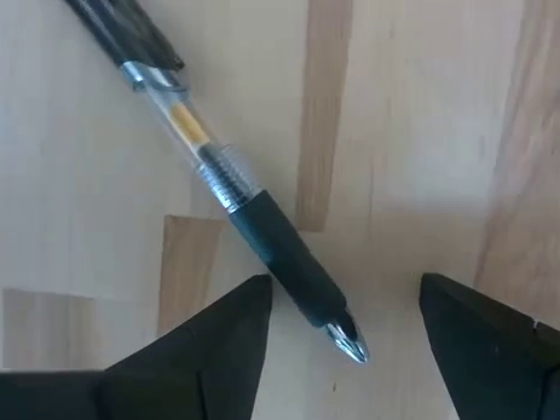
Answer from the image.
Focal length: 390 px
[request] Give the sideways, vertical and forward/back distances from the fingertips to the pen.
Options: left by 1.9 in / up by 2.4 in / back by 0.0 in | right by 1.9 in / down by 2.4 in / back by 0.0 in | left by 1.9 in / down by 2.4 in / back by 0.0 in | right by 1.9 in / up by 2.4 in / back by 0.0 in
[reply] left by 1.9 in / up by 2.4 in / back by 0.0 in
